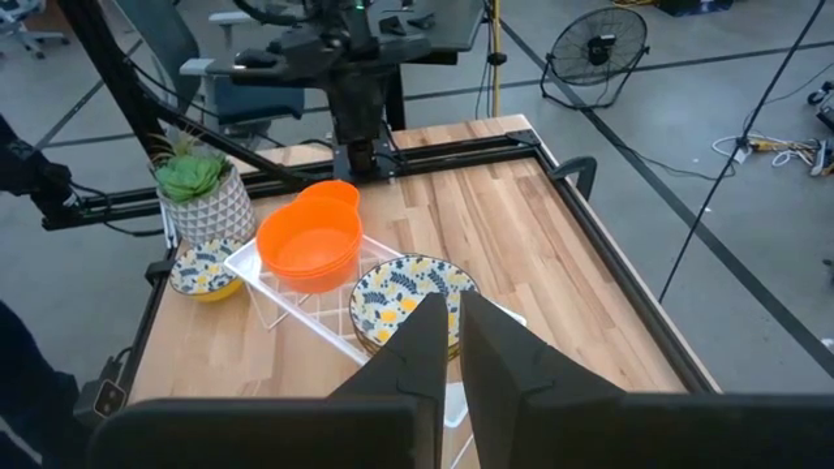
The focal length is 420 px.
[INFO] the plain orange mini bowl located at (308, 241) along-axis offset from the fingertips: 15 inches
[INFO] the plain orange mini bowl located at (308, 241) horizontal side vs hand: Left
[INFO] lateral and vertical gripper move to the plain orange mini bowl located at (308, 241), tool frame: Left: 6 inches and down: 5 inches
